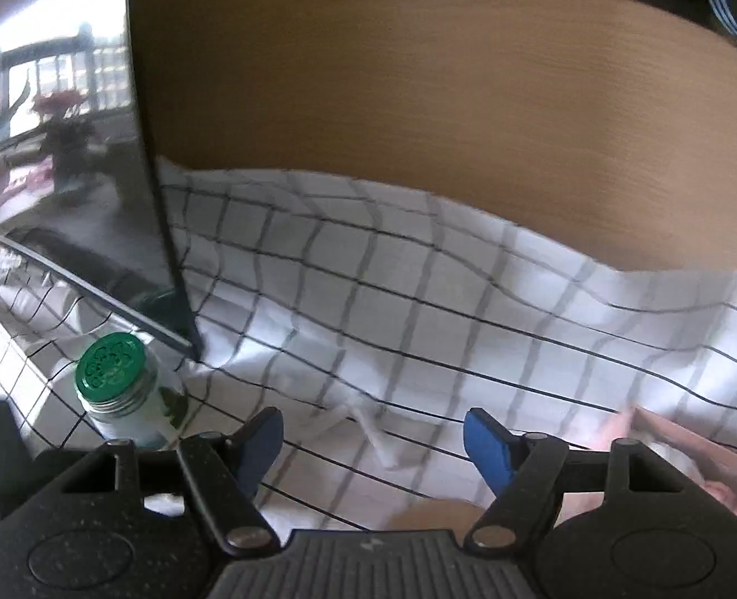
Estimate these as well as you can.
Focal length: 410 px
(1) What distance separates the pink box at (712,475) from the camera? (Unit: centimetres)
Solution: around 20.4 centimetres
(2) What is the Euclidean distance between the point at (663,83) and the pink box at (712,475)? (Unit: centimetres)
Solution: around 26.4 centimetres
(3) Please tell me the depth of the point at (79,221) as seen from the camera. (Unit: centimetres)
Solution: around 23.3 centimetres
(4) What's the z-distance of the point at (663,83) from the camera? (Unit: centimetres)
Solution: around 15.7 centimetres
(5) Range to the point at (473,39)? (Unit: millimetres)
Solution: around 193 millimetres
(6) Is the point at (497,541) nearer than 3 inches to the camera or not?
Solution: yes
